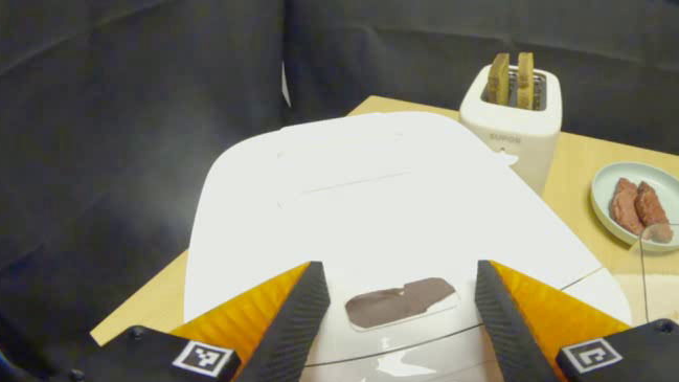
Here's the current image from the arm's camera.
**Question:** How far is point (573, 93) from where the picture was taken in inches? Answer in a sentence.
**Answer:** Relative to the camera, point (573, 93) sits at a depth of 22.7 inches.

**Question:** What is the depth value of point (150, 305) in inches? Answer in a sentence.
**Answer:** In camera coordinates, point (150, 305) has a depth of 16.3 inches.

**Question:** Based on this photo, what's the distance between point (435, 41) and point (121, 148) in inches? Answer in a sentence.
**Answer:** As the crow flies, point (435, 41) to point (121, 148) is 31.2 inches.

**Question:** So how far away from us is point (121, 148) in this picture in inches? Answer in a sentence.
**Answer:** In camera coordinates, point (121, 148) has a depth of 25.6 inches.

**Question:** Measure point (132, 196) to point (150, 305), straight line. In inches, please. Answer in a sentence.
**Answer:** From point (132, 196) to point (150, 305) it is 16.2 inches.

**Question:** how far away is point (517, 349) from the camera in this shot
In inches, please. Answer in a sentence.
**Answer:** The camera's distance to point (517, 349) comes out to 3.6 inches.

